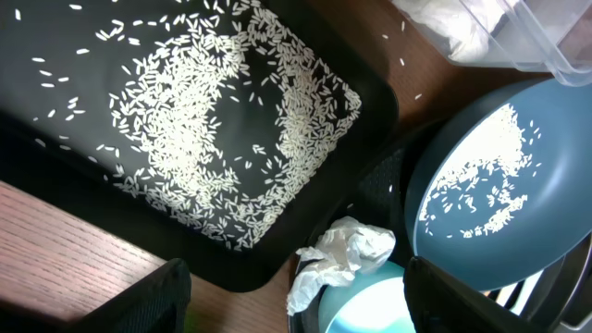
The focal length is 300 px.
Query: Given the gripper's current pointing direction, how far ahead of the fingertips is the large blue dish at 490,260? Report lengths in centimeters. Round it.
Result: 16 centimeters
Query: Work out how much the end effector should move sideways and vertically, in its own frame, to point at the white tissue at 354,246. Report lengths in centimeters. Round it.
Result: right 5 centimeters, then down 9 centimeters
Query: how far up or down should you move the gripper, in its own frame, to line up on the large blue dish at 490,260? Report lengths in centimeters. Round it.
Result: down 14 centimeters
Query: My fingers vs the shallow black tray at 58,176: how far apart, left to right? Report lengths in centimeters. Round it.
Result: left 16 centimeters
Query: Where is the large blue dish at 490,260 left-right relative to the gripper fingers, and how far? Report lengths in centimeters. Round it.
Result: right 19 centimeters
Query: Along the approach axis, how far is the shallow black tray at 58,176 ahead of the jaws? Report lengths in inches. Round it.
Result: 4 inches
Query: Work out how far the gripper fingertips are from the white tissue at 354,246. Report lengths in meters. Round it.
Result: 0.15 meters
